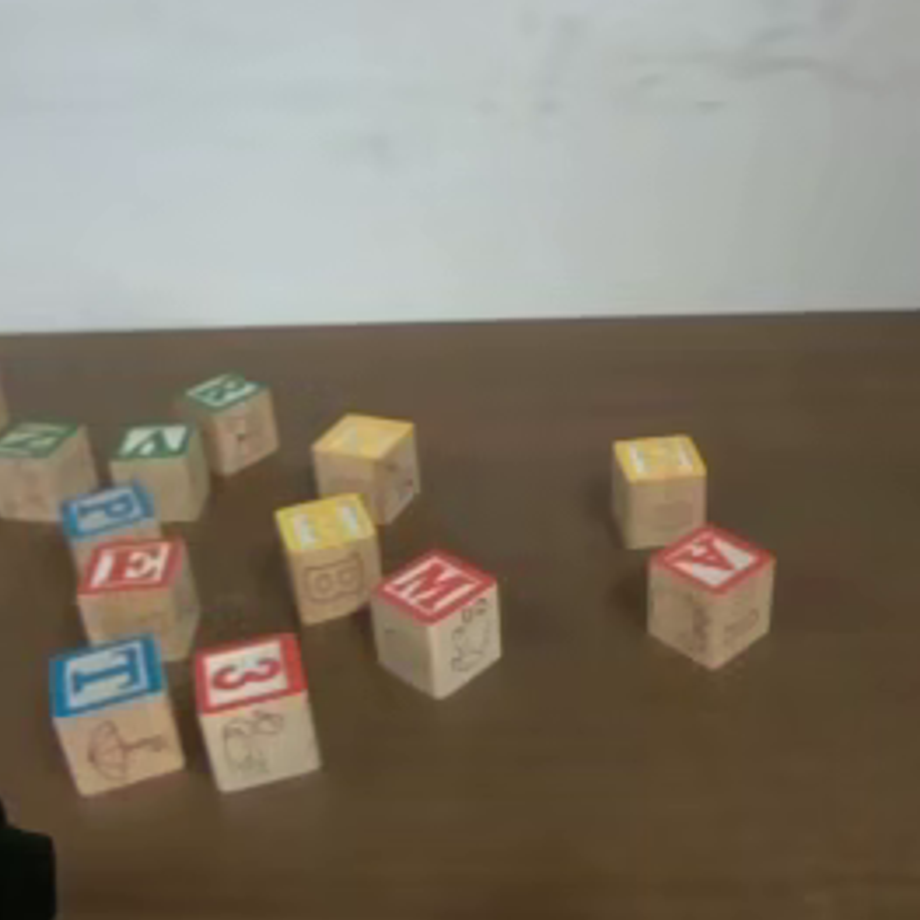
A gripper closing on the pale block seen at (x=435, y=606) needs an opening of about 0.04 meters.
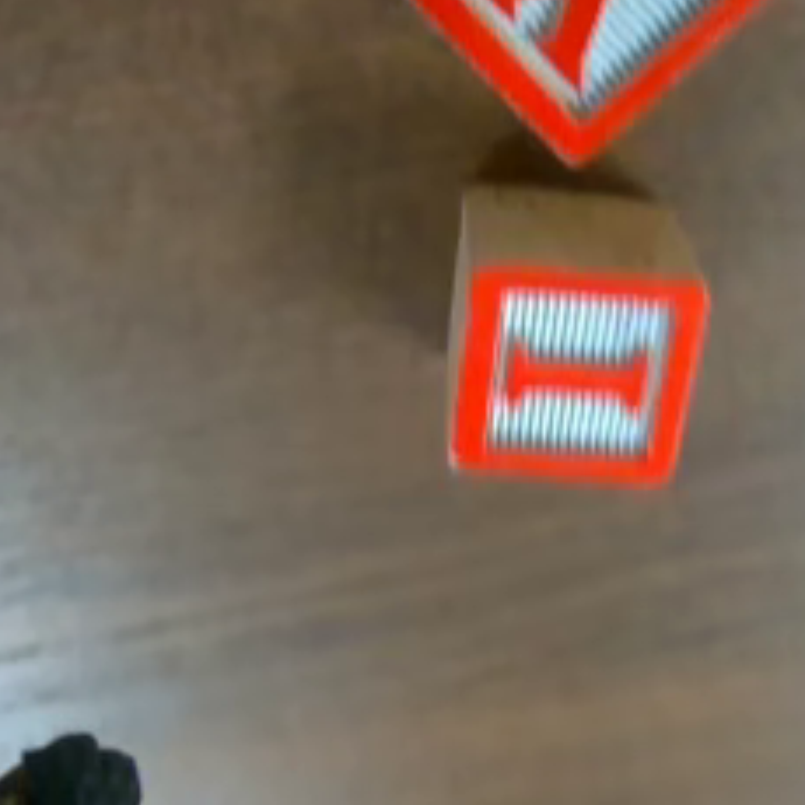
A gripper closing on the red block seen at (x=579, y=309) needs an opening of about 0.03 meters.
